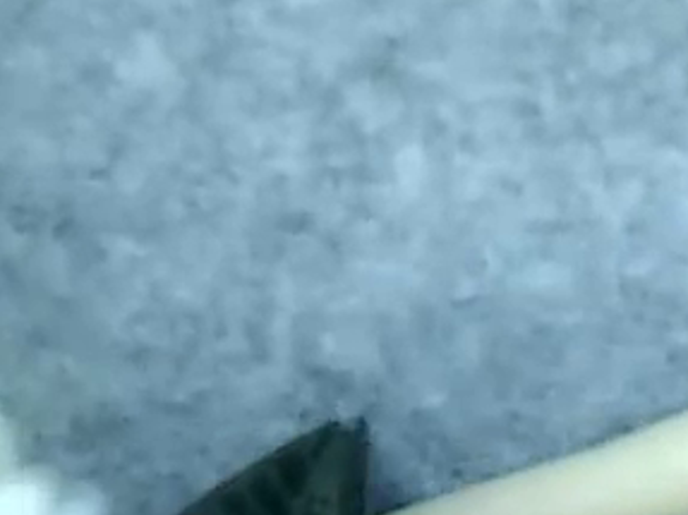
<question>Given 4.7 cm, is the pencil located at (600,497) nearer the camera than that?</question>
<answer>No.</answer>
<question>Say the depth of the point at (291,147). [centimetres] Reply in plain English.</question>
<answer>Relative to the camera, the point at (291,147) sits at a depth of 10.6 cm.</answer>
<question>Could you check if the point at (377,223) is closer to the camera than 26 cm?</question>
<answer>Yes.</answer>
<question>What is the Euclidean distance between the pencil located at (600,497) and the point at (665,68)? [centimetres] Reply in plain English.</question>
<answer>The estimated distance from the point at (665,68) to the pencil located at (600,497) is 4.4 cm.</answer>
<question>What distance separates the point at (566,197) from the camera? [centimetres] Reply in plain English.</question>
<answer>The distance between the lens and the point at (566,197) is 10.3 cm.</answer>
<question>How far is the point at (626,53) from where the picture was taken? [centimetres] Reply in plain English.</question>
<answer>The z-distance from the camera to the point at (626,53) is 9.8 cm.</answer>
